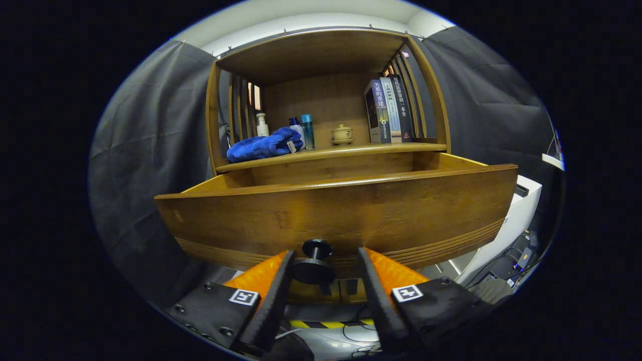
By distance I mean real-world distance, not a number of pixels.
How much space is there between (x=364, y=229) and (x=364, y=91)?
0.635 m

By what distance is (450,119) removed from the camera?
40.95 inches

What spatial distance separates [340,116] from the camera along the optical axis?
2.072 feet

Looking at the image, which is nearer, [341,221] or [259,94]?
[341,221]

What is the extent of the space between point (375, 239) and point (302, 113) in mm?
665

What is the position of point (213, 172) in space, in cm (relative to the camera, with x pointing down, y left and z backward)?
(-4.3, 28.9, -35.2)

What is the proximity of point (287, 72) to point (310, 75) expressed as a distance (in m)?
0.113

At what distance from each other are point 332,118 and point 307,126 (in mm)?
138

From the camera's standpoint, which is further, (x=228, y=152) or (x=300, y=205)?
(x=228, y=152)

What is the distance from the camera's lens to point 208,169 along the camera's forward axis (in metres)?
0.891

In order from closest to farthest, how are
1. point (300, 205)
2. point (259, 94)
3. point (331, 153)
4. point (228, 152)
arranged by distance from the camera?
point (300, 205) → point (331, 153) → point (228, 152) → point (259, 94)

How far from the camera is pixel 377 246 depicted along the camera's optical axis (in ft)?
0.498

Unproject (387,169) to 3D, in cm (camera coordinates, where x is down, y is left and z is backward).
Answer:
(-5.7, -17.7, -43.9)

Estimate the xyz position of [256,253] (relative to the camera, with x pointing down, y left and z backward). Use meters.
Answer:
(0.090, 0.081, -0.167)

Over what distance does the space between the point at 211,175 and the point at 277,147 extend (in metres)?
0.836

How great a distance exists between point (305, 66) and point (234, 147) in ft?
1.491

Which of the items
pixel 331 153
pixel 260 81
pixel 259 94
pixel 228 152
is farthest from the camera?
pixel 259 94

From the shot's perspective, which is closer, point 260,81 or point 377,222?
point 377,222

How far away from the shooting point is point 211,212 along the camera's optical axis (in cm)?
15.2

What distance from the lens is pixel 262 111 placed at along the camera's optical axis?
2.027 ft

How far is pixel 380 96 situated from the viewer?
0.421 metres

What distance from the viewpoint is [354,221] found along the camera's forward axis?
14.2 centimetres

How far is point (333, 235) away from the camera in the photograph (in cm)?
14.9
